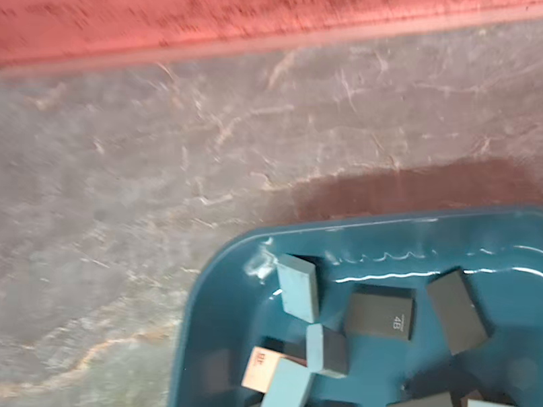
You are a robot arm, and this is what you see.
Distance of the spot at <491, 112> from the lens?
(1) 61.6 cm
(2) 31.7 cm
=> 2
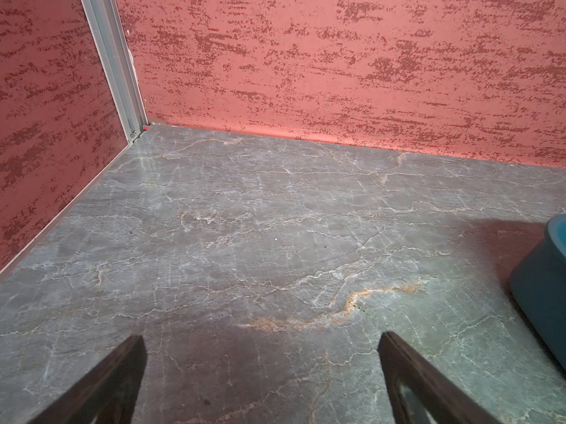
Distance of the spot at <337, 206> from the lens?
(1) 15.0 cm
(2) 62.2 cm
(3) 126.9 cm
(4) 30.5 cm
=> 4
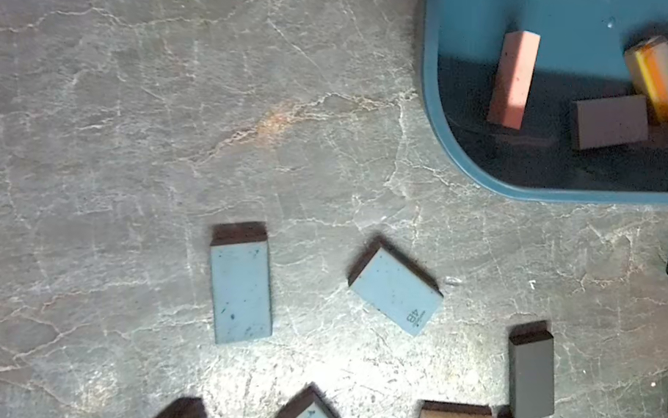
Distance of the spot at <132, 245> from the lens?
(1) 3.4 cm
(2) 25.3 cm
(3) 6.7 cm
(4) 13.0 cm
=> 2
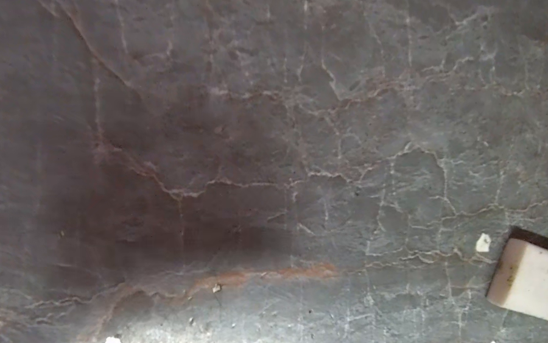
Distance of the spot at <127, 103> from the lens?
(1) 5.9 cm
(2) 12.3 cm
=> 2
